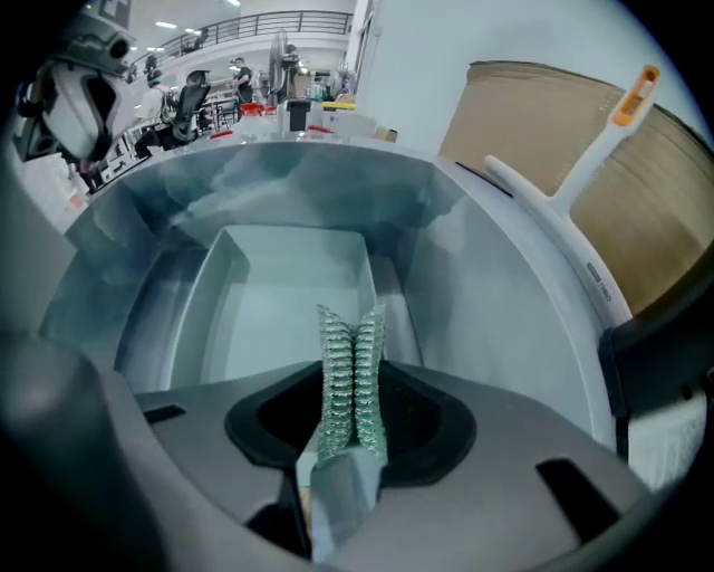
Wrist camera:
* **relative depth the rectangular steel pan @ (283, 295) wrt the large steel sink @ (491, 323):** 8.5 cm
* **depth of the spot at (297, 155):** 11.7 cm
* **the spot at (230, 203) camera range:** 13.8 cm
